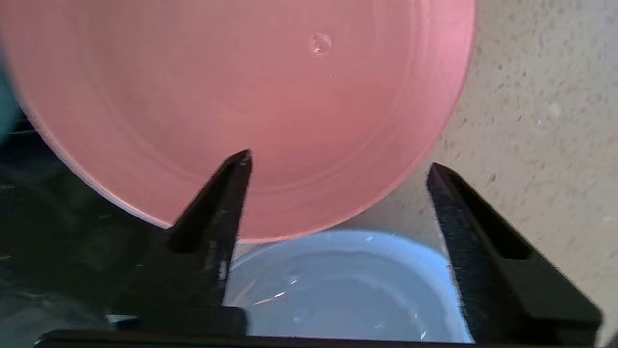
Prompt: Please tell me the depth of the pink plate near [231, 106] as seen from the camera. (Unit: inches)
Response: 6.4 inches.

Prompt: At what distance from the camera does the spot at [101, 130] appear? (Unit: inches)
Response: 6.0 inches.

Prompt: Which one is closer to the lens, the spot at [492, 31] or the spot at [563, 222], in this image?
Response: The spot at [492, 31].

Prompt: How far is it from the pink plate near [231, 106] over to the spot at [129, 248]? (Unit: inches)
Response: 3.8 inches.

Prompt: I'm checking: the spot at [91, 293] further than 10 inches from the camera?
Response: No.

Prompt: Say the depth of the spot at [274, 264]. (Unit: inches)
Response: 6.6 inches.

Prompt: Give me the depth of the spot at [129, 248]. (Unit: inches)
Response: 6.9 inches.

